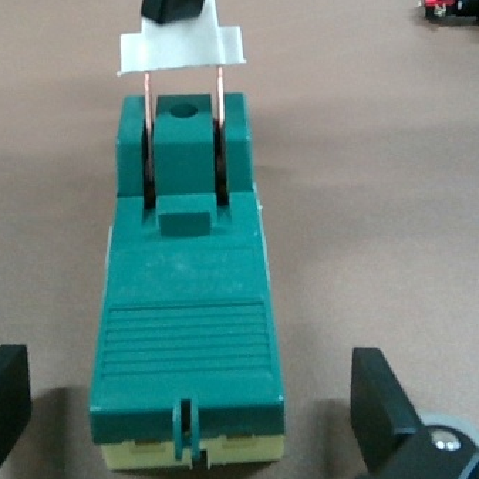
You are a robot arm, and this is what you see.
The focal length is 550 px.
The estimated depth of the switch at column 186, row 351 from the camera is 12.7 centimetres.
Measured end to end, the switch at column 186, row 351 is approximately 10.8 centimetres.
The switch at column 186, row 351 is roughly 4.2 centimetres across.
